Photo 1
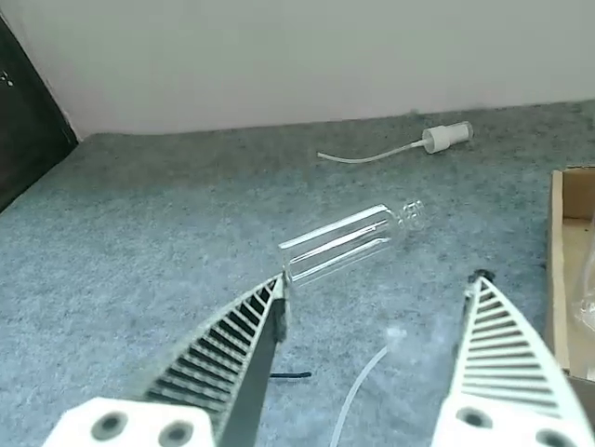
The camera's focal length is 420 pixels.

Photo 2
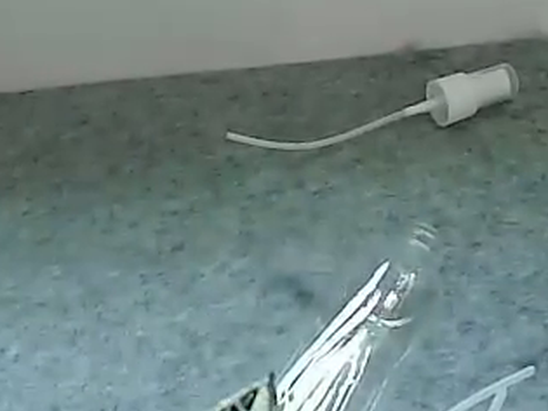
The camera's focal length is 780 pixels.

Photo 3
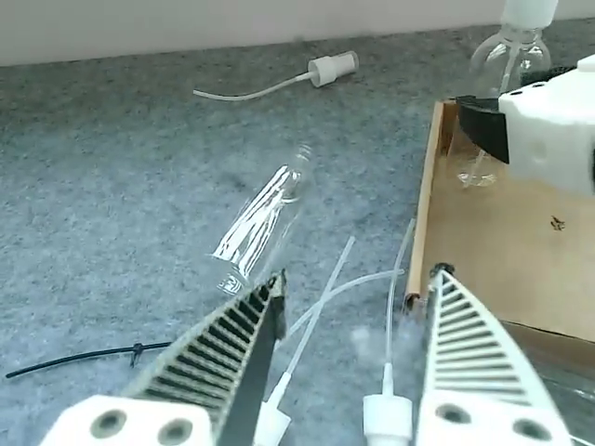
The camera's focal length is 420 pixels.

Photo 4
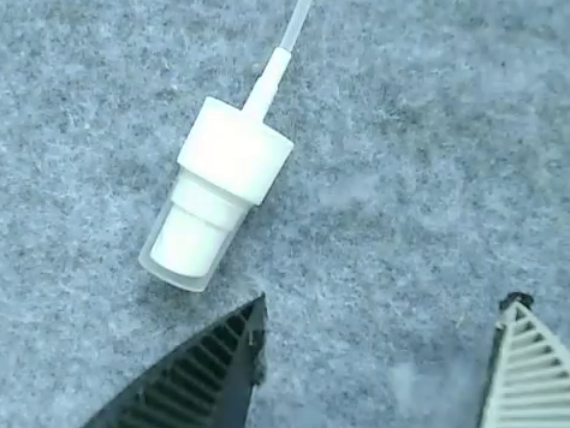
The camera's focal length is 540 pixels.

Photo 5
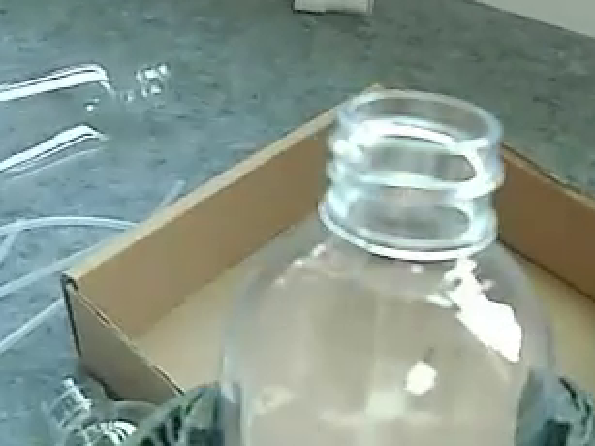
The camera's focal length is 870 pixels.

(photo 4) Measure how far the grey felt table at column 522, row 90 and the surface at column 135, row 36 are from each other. roughly 9.8 centimeters
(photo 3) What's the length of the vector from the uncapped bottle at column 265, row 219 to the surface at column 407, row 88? roughly 18.5 centimeters
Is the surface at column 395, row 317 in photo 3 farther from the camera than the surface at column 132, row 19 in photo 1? no
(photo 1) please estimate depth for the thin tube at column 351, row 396 roughly 23.6 centimeters
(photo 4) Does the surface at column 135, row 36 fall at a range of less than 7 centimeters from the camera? no
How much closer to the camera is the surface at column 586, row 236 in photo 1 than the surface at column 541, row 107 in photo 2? 10.2 centimeters
